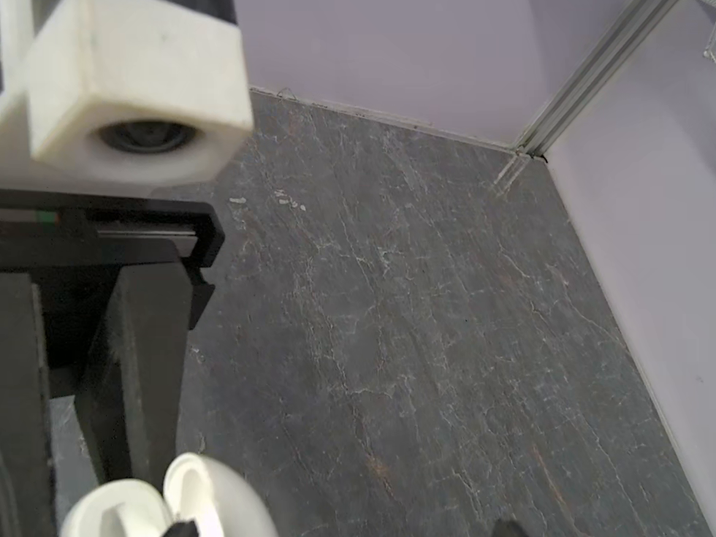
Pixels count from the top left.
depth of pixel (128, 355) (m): 0.129
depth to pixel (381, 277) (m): 0.515
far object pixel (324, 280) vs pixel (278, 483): pixel (324, 280)
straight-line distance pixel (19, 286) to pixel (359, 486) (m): 0.327
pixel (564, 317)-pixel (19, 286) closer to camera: pixel (19, 286)
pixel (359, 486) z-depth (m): 0.390
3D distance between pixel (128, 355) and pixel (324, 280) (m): 0.355
